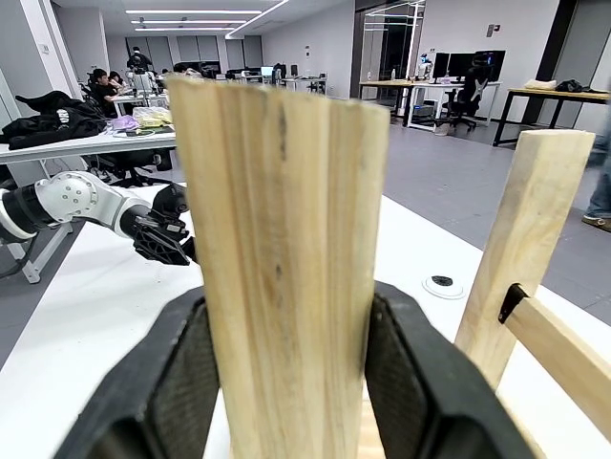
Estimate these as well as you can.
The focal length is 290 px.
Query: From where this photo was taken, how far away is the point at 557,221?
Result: Approximately 17.1 cm.
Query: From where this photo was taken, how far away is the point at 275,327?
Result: Approximately 7.1 cm.
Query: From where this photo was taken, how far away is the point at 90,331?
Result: Approximately 37.0 cm.
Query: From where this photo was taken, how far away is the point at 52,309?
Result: Approximately 40.9 cm.
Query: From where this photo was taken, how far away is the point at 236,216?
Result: Approximately 6.2 cm.
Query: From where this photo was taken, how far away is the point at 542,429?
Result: Approximately 25.3 cm.
